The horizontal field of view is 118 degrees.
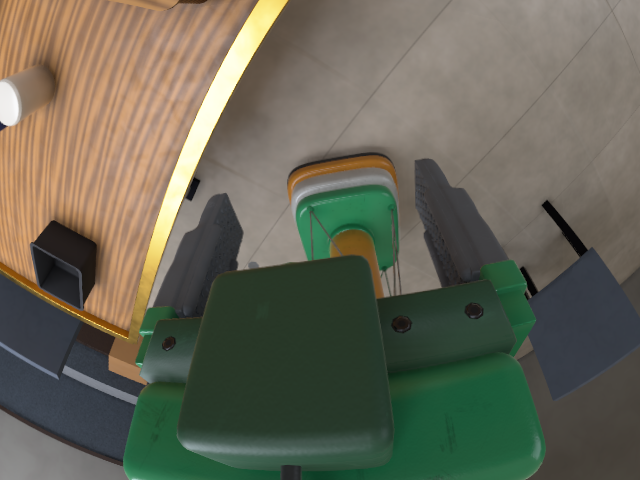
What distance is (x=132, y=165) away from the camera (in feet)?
1.519

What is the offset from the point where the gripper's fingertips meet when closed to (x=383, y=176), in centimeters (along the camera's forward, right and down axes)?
(95.0, 23.2, -21.2)

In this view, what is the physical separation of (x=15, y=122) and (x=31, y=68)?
0.317ft

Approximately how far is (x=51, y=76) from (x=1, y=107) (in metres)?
0.103

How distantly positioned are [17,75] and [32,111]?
0.070 m

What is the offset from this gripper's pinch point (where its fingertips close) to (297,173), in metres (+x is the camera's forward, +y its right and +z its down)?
(1.043, -0.090, -0.240)

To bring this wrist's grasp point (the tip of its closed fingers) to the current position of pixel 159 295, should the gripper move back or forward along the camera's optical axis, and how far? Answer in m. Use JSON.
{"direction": "back", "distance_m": 0.053}

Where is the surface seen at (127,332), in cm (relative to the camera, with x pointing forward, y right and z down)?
(81.9, -60.8, 29.2)

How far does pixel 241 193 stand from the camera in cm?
139.6

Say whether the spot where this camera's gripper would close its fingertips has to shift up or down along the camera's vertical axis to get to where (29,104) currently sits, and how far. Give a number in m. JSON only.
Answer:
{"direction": "up", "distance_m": 0.189}

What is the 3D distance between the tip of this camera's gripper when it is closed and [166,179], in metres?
0.432

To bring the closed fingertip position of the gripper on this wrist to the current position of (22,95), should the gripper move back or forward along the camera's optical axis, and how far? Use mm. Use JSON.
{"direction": "forward", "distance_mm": 116}

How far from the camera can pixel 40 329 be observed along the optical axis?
0.737 m

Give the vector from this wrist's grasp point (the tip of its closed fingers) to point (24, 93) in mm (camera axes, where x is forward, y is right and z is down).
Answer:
(120, -448, -200)

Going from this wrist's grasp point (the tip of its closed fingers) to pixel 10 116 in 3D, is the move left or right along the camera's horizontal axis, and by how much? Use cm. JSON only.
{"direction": "left", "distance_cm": 48.2}

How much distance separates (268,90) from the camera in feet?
3.563

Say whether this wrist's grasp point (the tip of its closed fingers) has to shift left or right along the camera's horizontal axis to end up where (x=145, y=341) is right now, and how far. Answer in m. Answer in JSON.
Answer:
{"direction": "left", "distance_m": 0.060}

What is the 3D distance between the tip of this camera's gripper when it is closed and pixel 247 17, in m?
0.310

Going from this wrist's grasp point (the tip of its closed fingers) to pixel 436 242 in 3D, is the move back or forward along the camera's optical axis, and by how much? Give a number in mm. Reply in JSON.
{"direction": "back", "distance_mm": 32}

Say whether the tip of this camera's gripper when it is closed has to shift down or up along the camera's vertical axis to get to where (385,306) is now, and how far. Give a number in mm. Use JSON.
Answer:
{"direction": "down", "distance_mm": 38}
